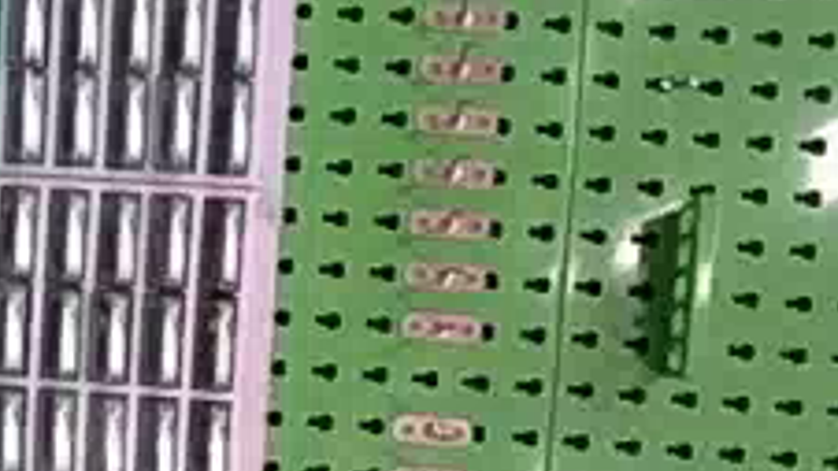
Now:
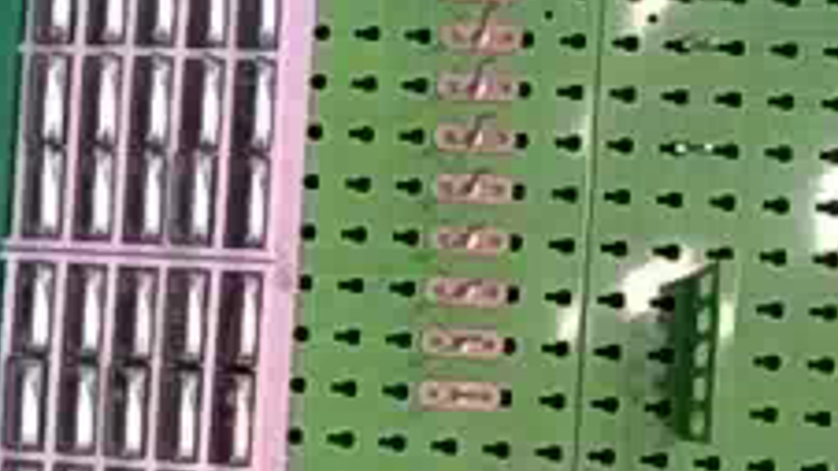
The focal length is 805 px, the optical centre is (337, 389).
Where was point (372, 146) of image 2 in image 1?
[358, 77]
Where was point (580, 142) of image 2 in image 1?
[565, 76]
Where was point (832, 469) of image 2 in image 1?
[806, 405]
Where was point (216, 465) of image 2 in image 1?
[199, 390]
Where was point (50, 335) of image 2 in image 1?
[33, 261]
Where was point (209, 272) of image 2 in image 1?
[192, 198]
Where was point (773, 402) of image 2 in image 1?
[749, 339]
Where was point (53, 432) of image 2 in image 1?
[37, 357]
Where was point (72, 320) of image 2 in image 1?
[55, 246]
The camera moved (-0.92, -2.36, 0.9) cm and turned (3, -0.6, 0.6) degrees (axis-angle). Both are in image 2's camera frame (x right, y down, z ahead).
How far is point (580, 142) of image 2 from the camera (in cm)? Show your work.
Same point in image 1: (565, 76)
Lens distortion: small
With the camera's turn undone = (565, 76) rotated by (-3, 0.6, -0.6) degrees = (567, 120)
Parallax in y = 120 - 142 = -22 px
Pixels from centre = 120 - 389 = -269 px
Depth = (focal length * move down - pixels from centre * move ahead) / parallax = (805 * (-2.36) - (-269) * 0.9) / (-22) = (-1899.8 - (-242.1)) / (-22) = -1657.7 / (-22) = 75.4 cm
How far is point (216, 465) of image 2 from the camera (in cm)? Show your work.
Same point in image 1: (199, 390)
Lens distortion: small
With the camera's turn undone = (199, 390) rotated by (-3, 0.6, -0.6) degrees = (208, 434)
Parallax in y = 434 - 465 = -31 px
Pixels from centre = 434 - 389 = 45 px
Depth = (focal length * move down - pixels from centre * move ahead) / parallax = (805 * (-2.36) - 45 * 0.9) / (-31) = (-1899.8 - 40.5) / (-31) = -1940.3 / (-31) = 62.6 cm
